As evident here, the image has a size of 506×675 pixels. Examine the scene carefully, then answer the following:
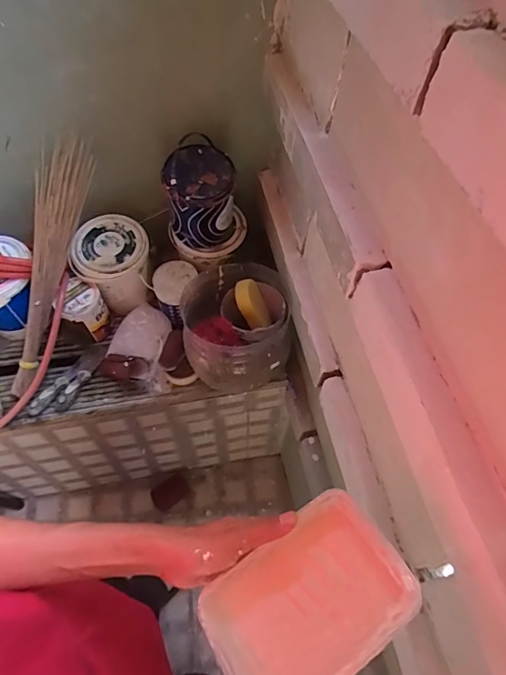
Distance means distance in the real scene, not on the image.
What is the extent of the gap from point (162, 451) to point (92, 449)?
0.202 m

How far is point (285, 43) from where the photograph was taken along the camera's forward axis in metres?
0.851

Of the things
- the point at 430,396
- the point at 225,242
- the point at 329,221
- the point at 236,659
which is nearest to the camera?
the point at 236,659

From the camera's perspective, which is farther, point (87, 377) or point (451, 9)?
point (87, 377)

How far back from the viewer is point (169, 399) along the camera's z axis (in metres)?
1.058

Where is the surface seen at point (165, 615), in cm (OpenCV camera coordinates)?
(-24.8, 78.5, 128.9)

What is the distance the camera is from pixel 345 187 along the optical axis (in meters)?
0.650

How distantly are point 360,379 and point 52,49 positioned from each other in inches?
33.19

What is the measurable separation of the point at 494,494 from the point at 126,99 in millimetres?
928

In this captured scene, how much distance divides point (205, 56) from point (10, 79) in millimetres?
394

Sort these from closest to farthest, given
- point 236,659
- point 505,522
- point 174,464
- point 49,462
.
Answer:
point 236,659, point 505,522, point 49,462, point 174,464

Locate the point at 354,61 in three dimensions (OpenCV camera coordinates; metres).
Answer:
(0.140, -0.383, 0.620)

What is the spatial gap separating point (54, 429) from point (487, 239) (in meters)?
0.975

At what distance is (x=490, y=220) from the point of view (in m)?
0.333

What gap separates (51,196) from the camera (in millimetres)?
897

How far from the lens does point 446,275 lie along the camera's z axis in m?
0.487

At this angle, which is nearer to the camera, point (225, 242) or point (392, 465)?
point (392, 465)

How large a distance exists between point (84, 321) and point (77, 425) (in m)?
0.249

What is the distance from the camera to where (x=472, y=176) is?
0.341 meters

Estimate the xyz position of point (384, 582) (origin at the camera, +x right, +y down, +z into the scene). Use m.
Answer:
(0.117, 0.217, 0.411)

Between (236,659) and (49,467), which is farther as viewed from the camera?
(49,467)

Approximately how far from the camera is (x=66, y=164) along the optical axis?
884mm

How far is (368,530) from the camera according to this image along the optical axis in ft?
1.389
